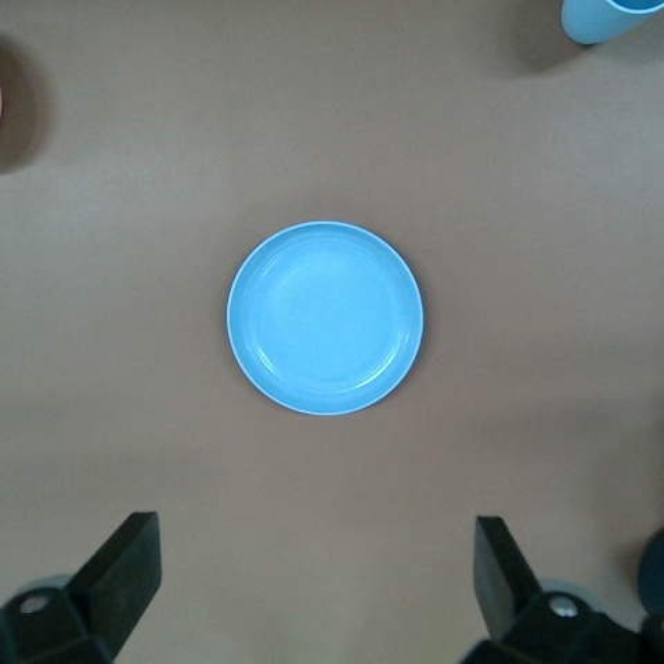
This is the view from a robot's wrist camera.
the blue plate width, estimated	200 millimetres.
